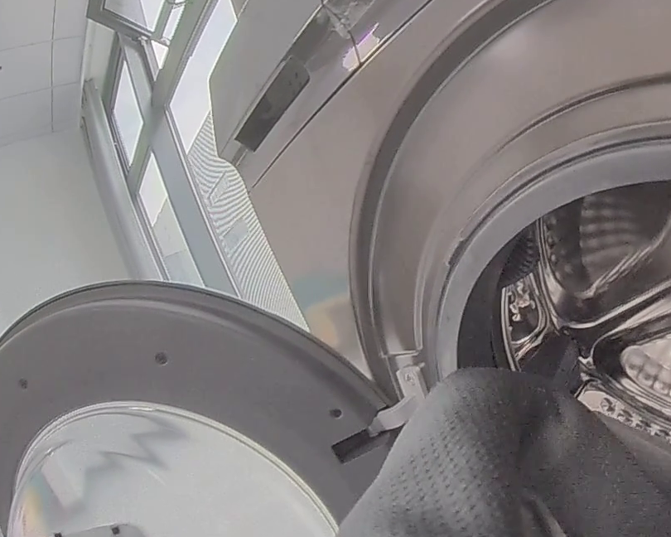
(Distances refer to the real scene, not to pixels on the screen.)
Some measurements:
How far does point [584, 295] sit from point [125, 108]?
=> 129.7 in
What is the distance between the camera and point [136, 191]?
=> 133.8 in
Is point [584, 295] nearer the camera than point [267, 84], or is it the reverse?
=> Point [267, 84]
Estimate the real-world distance between point [267, 84] and point [282, 59].
=> 1.2 in
Distance from camera: which is greater, point [282, 59] or point [125, 108]?
=> Point [125, 108]
what's the real distance point [480, 244] to point [136, 191]
=> 143.3 in
